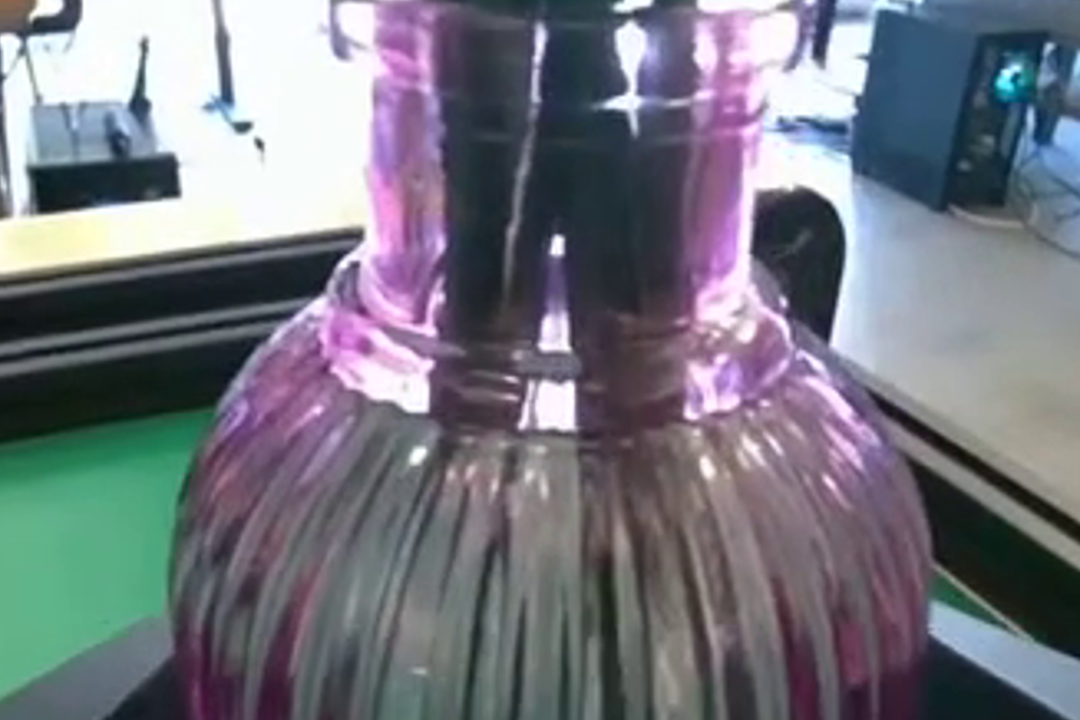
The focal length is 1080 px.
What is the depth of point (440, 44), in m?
0.065
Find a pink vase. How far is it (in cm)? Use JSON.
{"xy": [549, 566], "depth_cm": 7.3}
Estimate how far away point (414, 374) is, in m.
0.077
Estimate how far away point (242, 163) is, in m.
3.107
